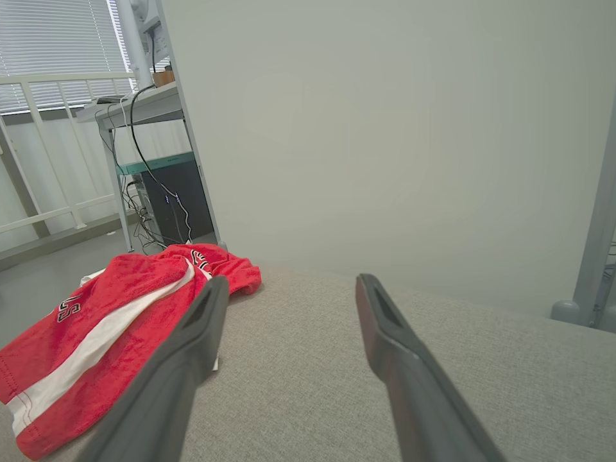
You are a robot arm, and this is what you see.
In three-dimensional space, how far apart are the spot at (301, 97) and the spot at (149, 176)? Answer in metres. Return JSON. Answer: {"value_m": 1.122}
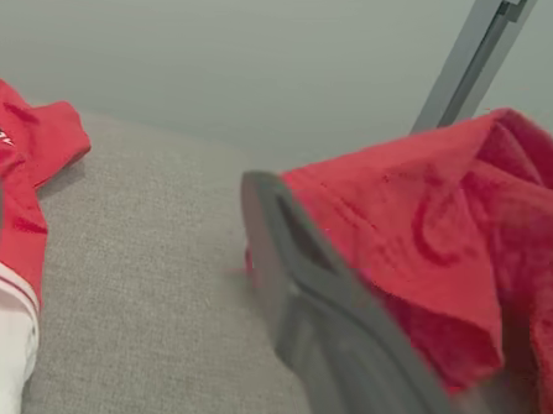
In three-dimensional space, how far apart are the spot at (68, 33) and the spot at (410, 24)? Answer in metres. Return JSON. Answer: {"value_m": 0.397}
